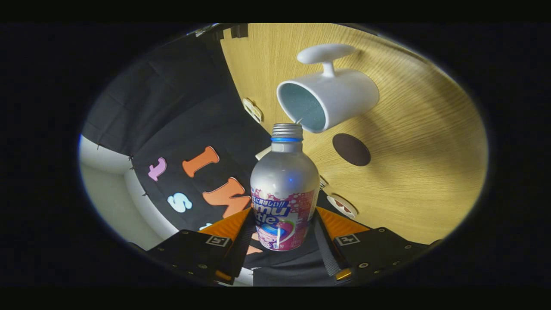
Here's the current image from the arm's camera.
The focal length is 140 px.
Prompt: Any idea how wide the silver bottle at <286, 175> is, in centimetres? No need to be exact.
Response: 5 cm

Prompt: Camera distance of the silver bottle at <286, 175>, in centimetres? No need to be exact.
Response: 10 cm

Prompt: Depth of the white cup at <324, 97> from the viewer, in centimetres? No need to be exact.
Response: 9 cm

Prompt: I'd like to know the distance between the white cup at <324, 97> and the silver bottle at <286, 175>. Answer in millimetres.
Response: 73 mm

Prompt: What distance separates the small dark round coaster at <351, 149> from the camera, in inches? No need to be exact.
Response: 10 in

